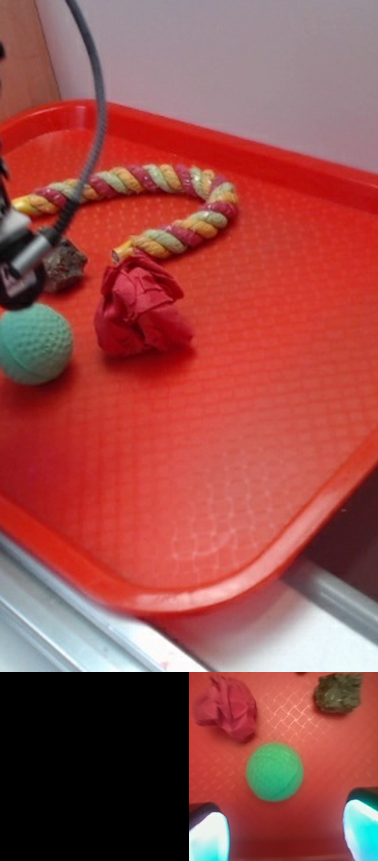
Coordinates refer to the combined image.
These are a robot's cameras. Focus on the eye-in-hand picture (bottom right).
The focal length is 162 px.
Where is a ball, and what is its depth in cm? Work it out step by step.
Pixel: (275, 772)
Edges: (275, 743), (275, 801)
Span in the image = 801 − 743 = 58 px
Actual span ≈ 3.8 cm
Depth = focal length × actual span / span in the image = 162 × 3.8 / 58 = 10.6 cm
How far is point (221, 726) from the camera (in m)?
0.10
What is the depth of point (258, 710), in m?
0.14
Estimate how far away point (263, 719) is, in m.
0.14
